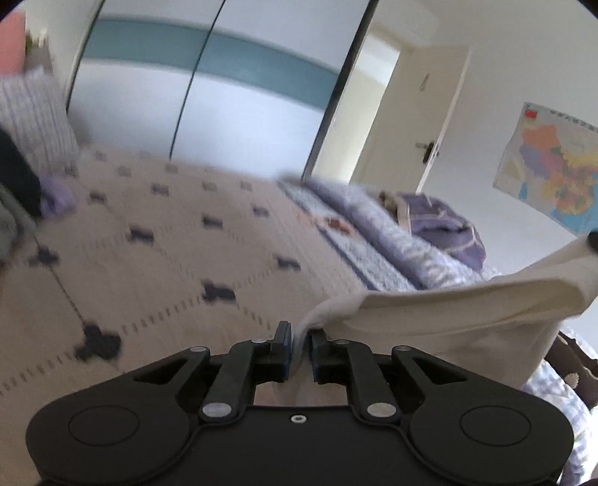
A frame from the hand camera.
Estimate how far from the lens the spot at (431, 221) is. 90.2cm
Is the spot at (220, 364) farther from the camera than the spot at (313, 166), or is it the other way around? the spot at (313, 166)
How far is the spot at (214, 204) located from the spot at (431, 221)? 71.8cm
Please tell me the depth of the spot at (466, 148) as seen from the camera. 168.9cm
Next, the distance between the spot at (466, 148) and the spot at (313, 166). 116.1cm
